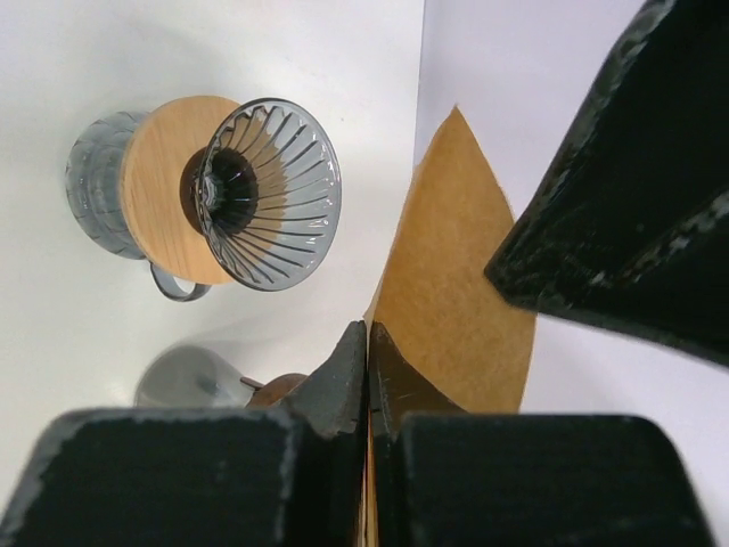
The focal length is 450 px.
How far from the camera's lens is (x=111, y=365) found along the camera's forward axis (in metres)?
0.349

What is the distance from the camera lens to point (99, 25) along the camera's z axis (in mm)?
310

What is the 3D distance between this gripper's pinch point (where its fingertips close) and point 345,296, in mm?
446

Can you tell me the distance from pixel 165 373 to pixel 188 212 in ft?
0.600

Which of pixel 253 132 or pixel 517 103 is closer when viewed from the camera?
pixel 253 132

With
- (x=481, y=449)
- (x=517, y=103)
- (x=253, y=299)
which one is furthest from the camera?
(x=517, y=103)

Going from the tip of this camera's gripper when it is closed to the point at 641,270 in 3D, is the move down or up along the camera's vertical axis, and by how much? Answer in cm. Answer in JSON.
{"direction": "up", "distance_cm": 1.8}

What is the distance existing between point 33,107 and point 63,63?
0.122 feet

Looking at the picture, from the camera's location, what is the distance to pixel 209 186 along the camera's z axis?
0.295 metres

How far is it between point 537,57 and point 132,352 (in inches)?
23.60

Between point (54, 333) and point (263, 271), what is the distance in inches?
6.65

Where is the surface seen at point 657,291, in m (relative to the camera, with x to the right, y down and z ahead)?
(0.051, 0.003, 0.078)

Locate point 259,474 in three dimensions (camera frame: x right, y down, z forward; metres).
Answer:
(-0.008, 0.014, 0.032)

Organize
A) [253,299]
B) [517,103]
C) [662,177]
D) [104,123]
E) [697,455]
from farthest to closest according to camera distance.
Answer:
[517,103], [697,455], [253,299], [104,123], [662,177]

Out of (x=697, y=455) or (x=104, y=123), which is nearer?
(x=104, y=123)

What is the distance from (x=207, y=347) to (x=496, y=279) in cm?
36.7

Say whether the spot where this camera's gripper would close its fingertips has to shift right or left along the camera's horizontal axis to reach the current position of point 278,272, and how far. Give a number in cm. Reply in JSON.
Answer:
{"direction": "left", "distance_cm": 5.6}

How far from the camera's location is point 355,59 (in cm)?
54.5

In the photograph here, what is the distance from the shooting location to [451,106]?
672 mm

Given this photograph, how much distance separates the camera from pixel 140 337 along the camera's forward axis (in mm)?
367

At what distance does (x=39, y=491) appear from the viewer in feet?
0.102

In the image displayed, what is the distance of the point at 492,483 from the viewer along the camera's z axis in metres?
0.031

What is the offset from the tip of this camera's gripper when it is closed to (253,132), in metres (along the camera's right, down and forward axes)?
(-0.070, -0.104, 0.121)

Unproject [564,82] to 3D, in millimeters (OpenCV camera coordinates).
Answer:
(255, -254, 579)

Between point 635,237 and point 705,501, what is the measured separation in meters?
0.632

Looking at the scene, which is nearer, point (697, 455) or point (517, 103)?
point (697, 455)

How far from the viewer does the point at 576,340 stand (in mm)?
595
